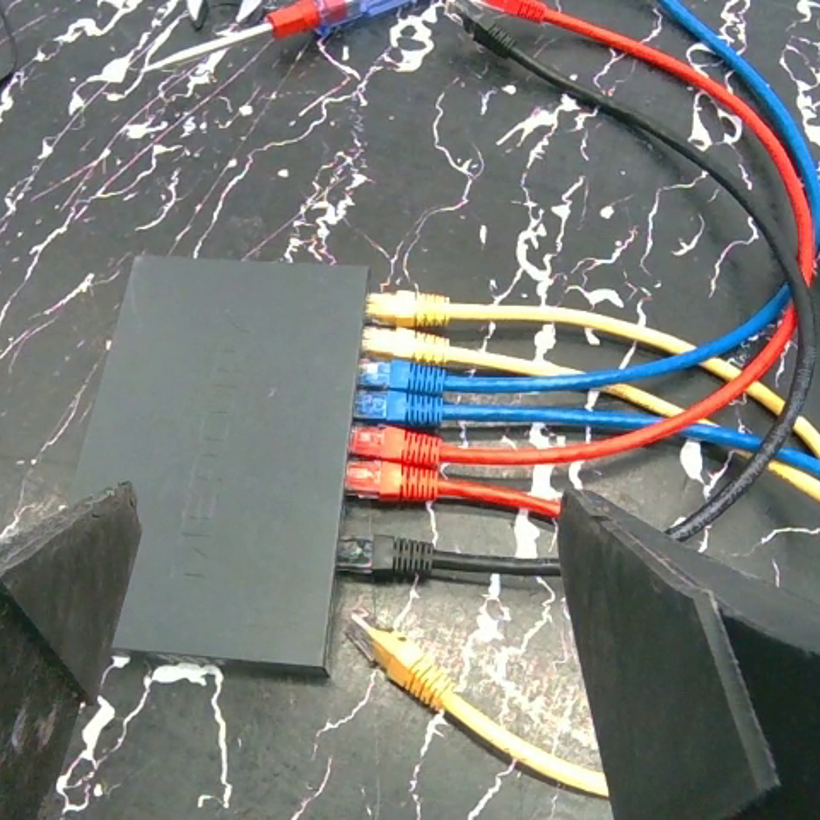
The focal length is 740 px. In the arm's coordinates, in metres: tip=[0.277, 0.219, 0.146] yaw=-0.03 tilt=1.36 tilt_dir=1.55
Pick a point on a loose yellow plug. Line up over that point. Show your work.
Loose yellow plug: at (383, 646)
Spot straight below the gripper: (377, 630)
Gap right in the image ≈ 0.001 m
Gap up in the image ≈ -0.006 m
Image right, in the arm's axes = (cos(yaw), sin(yaw)) = (cos(-0.03), sin(-0.03)) = (1.000, -0.030)
Image up, in the arm's axes = (-sin(yaw), cos(yaw)) = (0.030, 1.000)
Move = gap right · image right + gap up · image up = 0.001 · (1.000, -0.030) + (-0.006) · (0.030, 1.000) = (0.001, -0.006) m
Goal = tip + move = (0.277, 0.219) + (0.001, -0.006) = (0.278, 0.213) m
Distance to move = √(0.001² + (-0.006)²) = 0.006 m
Lined up already (within 0.02 m)? 0.006 < 0.02, so yes
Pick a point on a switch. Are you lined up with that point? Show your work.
Switch: at (229, 453)
Spot straight below the gripper: (377, 630)
Gap right in the image ≈ -0.053 m
Gap up in the image ≈ 0.060 m
Image right, in the arm's axes = (cos(yaw), sin(yaw)) = (cos(-0.03), sin(-0.03)) = (1.000, -0.030)
Image up, in the arm's axes = (-sin(yaw), cos(yaw)) = (0.030, 1.000)
Move = gap right · image right + gap up · image up = -0.053 · (1.000, -0.030) + 0.060 · (0.030, 1.000) = (-0.051, 0.062) m
Goal = tip + move = (0.277, 0.219) + (-0.051, 0.062) = (0.226, 0.281) m
Distance to move = √((-0.051)² + 0.062²) = 0.080 m
Lined up (within 0.02 m)? 0.080 ≥ 0.02, so no
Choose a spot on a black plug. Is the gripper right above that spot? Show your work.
Black plug: at (383, 552)
Spot straight below the gripper: (377, 630)
Gap right in the image ≈ 0.002 m
Gap up in the image ≈ 0.026 m
Image right, in the arm's axes = (cos(yaw), sin(yaw)) = (cos(-0.03), sin(-0.03)) = (1.000, -0.030)
Image up, in the arm's axes = (-sin(yaw), cos(yaw)) = (0.030, 1.000)
Move = gap right · image right + gap up · image up = 0.002 · (1.000, -0.030) + 0.026 · (0.030, 1.000) = (0.003, 0.026) m
Goal = tip + move = (0.277, 0.219) + (0.003, 0.026) = (0.280, 0.245) m
Distance to move = √(0.003² + 0.026²) = 0.026 m
Lined up (within 0.02 m)? 0.026 ≥ 0.02, so no
